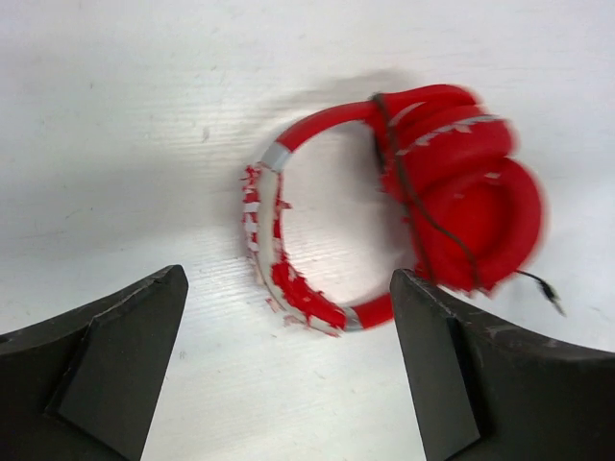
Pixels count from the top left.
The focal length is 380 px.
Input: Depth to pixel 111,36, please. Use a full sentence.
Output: The distance between the camera and pixel 111,36 comes out to 21.7 cm.
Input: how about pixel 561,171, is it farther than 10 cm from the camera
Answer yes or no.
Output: Yes.
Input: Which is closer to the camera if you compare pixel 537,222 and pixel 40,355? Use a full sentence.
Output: Looking at pixel 537,222 and pixel 40,355, the camera sits closer to pixel 40,355.
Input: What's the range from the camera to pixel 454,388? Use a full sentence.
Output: The depth of pixel 454,388 is 8.9 cm.
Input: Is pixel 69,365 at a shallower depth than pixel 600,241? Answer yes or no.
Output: Yes.
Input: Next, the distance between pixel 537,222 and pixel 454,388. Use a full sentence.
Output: A straight line from pixel 537,222 to pixel 454,388 would be 19.8 cm long.
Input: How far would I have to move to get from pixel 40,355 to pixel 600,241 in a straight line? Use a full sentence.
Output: A string stretched from pixel 40,355 to pixel 600,241 would measure 47.1 cm.
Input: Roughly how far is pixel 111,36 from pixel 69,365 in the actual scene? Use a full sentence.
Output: The vector from pixel 111,36 to pixel 69,365 has a length of 20.8 cm.
